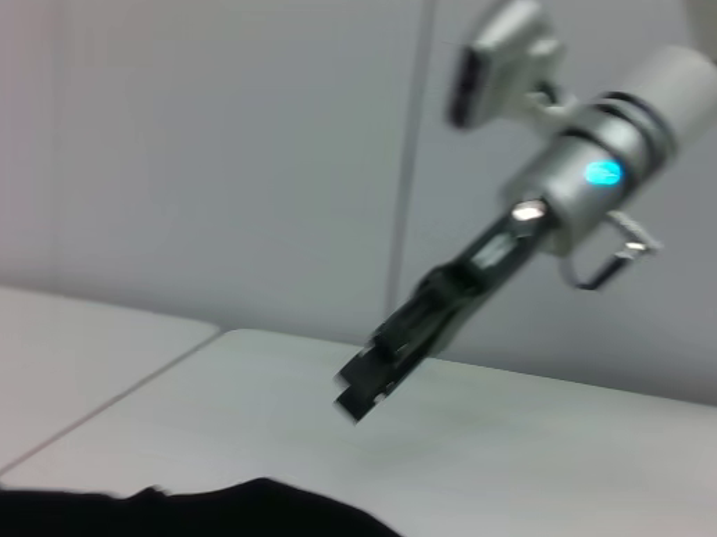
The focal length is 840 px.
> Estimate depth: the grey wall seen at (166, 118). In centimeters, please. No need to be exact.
86
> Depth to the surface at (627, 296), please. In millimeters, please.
796
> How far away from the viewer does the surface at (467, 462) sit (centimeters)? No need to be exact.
60
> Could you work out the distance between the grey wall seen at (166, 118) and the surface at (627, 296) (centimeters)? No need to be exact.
48
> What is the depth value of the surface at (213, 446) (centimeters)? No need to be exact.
59
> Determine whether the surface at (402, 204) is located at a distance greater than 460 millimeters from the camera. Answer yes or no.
Yes
